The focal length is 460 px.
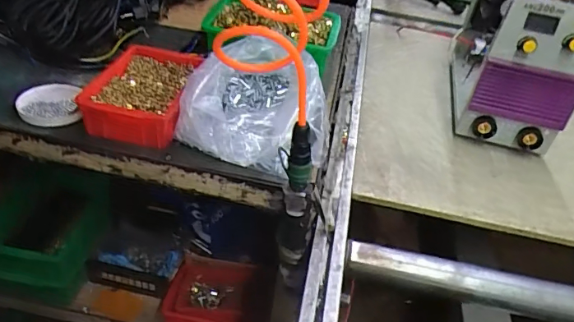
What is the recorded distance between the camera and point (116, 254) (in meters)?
0.930

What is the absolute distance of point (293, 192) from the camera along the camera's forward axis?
1.771 feet

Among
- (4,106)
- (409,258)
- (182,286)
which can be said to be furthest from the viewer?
(182,286)

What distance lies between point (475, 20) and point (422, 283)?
634mm

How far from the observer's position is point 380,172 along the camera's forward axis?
0.701 metres

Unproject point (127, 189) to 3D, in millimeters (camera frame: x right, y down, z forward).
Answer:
(-333, 59, 964)

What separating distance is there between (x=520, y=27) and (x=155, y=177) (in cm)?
56.9

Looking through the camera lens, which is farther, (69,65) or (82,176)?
(82,176)

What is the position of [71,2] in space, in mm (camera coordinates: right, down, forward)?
(-384, -281, 823)

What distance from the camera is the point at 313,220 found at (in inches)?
23.65

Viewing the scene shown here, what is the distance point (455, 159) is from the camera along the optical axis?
2.469 feet

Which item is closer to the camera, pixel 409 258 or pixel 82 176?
pixel 409 258

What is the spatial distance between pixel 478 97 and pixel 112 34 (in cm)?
65.5

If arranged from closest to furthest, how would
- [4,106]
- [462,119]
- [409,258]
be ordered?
[409,258], [4,106], [462,119]

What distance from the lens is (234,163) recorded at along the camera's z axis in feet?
2.095

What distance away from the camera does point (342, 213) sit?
0.621 metres

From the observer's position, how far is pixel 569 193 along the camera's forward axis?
0.715 m

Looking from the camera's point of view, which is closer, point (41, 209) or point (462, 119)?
point (462, 119)

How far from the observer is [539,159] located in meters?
0.768

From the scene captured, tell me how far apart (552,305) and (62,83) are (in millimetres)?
773

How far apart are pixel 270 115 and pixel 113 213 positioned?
47.9 cm

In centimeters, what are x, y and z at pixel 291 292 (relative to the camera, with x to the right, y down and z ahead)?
(0.6, 18.7, 66.0)

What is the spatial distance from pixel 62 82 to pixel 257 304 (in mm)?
496
